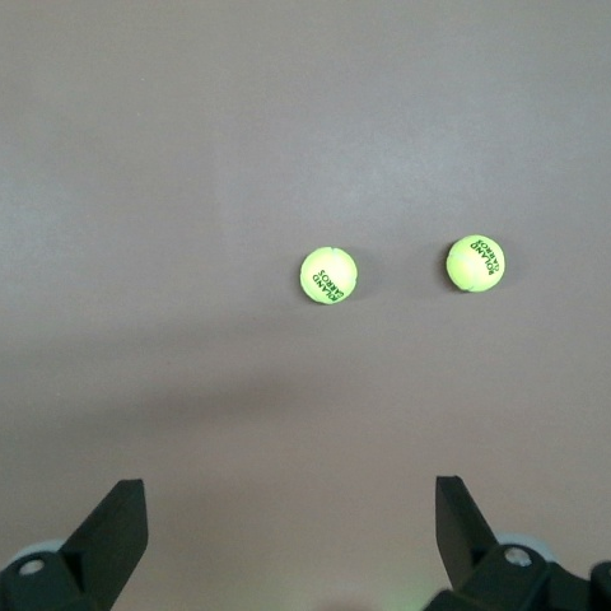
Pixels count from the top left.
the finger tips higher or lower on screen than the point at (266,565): Higher.
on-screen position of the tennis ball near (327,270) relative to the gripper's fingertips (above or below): Above.
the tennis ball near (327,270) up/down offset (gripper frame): 55 millimetres up.
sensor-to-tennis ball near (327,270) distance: 573 millimetres.
